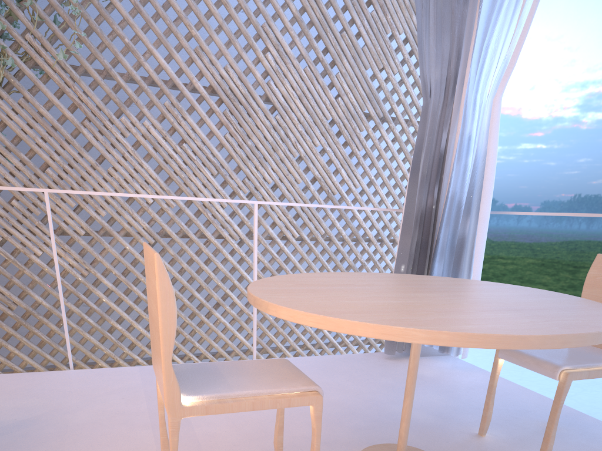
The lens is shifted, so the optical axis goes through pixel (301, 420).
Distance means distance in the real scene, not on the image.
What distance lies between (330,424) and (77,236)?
2238 millimetres

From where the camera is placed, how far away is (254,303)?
29.1 inches

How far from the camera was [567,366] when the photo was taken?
35.8 inches

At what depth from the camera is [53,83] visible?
11.2ft

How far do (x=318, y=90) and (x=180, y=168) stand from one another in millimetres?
981

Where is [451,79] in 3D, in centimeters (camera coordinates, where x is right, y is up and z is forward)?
(44, 99, 141)

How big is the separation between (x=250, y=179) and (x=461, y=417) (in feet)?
7.82

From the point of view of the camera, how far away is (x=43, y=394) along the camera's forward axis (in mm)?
1243

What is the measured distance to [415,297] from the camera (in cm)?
80

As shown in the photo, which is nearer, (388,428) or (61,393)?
(388,428)

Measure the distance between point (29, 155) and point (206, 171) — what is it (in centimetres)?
91

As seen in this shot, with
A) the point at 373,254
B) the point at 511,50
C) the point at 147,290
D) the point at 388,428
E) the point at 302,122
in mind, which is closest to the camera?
the point at 147,290

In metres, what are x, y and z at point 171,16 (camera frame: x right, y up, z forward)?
(-0.94, 2.91, 3.49)

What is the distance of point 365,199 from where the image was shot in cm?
450

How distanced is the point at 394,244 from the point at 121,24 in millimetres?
2129

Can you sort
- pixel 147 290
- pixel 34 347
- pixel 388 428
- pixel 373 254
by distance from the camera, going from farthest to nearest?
pixel 373 254, pixel 34 347, pixel 388 428, pixel 147 290

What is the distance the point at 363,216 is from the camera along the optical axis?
4.56 meters

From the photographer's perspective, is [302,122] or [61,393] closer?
[61,393]

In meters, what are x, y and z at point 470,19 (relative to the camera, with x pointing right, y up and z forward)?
(0.48, 1.13, 1.36)

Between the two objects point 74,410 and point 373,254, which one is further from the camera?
point 373,254

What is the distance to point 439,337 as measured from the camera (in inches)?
22.4

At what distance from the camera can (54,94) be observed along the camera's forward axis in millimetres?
2437

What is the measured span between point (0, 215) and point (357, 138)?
218 cm
